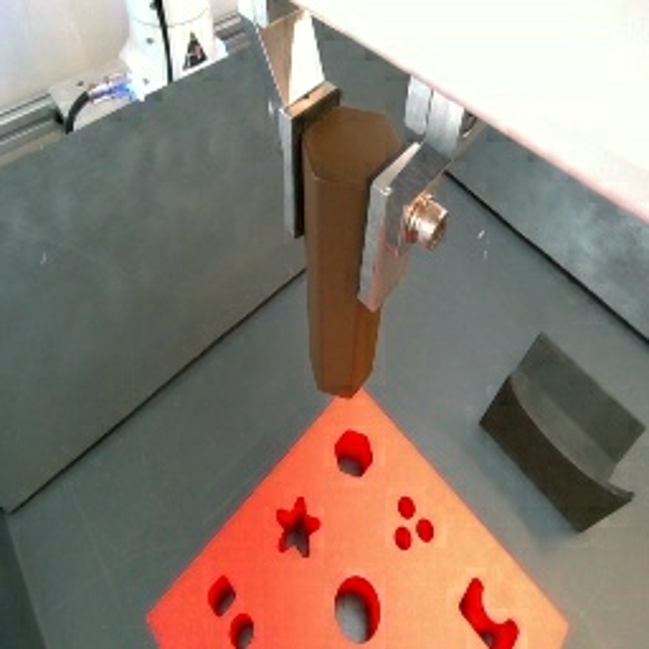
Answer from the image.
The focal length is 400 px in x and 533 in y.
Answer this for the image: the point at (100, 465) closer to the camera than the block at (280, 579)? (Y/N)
N
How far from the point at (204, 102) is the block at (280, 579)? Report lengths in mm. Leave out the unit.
361
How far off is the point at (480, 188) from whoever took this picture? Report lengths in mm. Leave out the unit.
601
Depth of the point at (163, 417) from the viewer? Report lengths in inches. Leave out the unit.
16.4
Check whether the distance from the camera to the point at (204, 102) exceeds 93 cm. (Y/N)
N
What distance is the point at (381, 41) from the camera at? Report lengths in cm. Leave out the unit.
8.1
